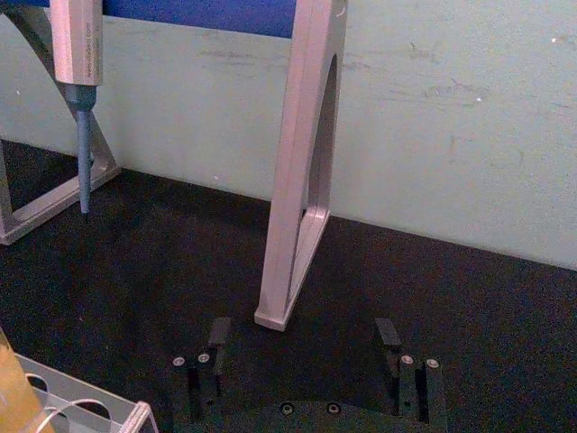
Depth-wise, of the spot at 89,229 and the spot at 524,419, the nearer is the spot at 524,419.
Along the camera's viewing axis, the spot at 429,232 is 400 mm out.
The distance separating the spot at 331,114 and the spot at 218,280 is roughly 177 mm.
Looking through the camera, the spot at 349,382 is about 253 mm away.
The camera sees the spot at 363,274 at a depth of 342 mm.
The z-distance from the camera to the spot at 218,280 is 323 mm.
